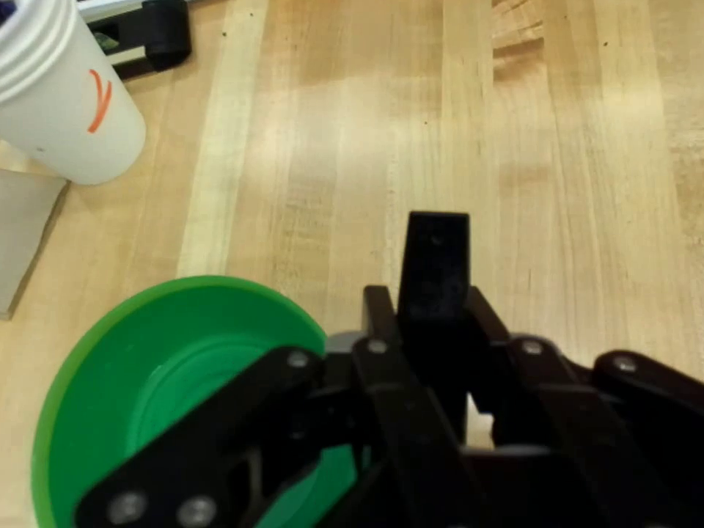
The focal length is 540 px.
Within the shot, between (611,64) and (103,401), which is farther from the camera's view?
(611,64)

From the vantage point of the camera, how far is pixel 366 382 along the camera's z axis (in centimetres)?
10.9

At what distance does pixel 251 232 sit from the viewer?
0.281m

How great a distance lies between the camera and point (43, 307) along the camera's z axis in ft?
0.929

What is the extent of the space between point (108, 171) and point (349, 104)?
140 millimetres

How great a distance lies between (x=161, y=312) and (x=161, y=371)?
3.6 cm

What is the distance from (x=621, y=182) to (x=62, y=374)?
262 millimetres

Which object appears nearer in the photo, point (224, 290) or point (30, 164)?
point (224, 290)

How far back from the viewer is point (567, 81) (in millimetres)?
286

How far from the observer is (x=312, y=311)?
0.261 m

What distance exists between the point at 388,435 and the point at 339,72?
0.854ft

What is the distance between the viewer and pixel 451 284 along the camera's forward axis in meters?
0.154

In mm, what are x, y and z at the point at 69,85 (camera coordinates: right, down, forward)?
(-126, -80, 235)

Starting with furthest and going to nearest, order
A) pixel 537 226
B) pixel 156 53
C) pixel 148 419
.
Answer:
pixel 156 53 > pixel 537 226 > pixel 148 419

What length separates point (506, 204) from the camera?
266 millimetres

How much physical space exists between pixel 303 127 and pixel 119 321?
148 millimetres

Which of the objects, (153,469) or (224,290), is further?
(224,290)

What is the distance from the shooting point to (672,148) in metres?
0.264

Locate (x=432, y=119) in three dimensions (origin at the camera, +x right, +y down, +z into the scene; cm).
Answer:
(4.3, -7.8, 29.0)

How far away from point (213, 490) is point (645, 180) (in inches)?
9.87

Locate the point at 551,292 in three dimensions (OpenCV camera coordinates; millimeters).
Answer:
(90, 13, 248)

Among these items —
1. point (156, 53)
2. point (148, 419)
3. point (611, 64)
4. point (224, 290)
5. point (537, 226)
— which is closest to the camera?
point (224, 290)

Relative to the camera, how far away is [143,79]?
328mm
